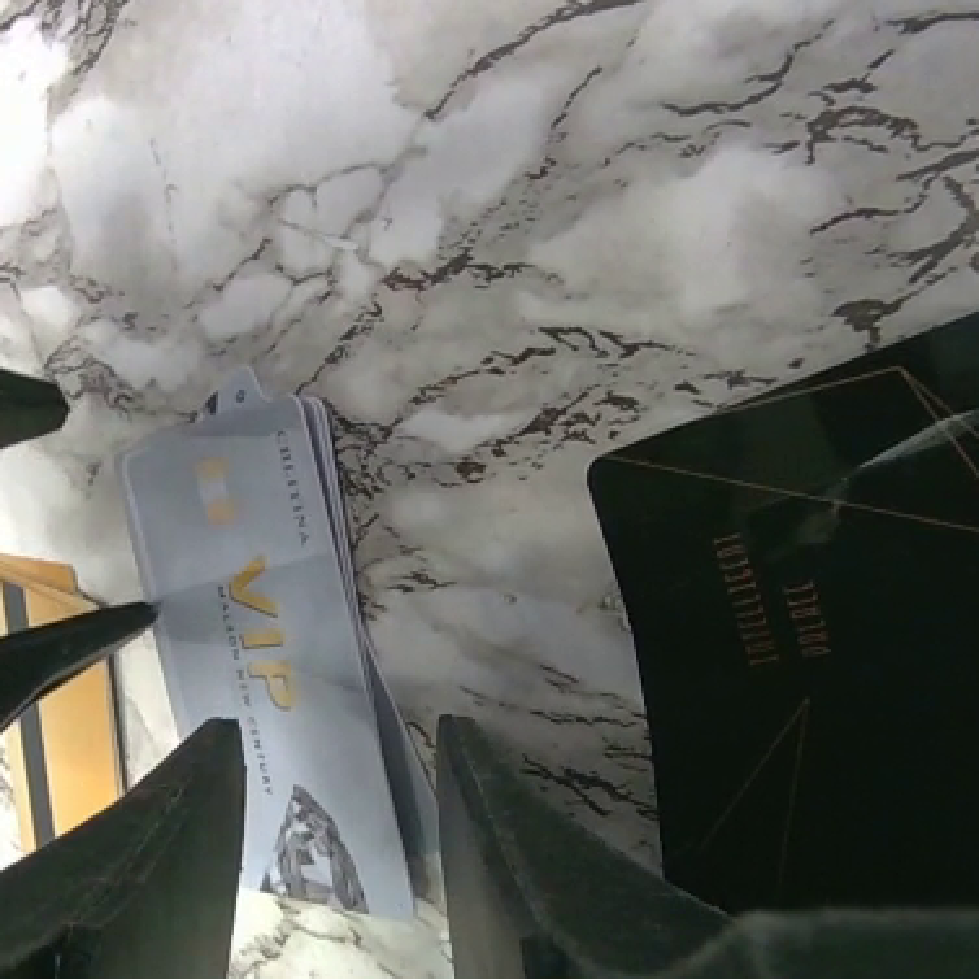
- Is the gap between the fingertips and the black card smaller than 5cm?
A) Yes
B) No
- B
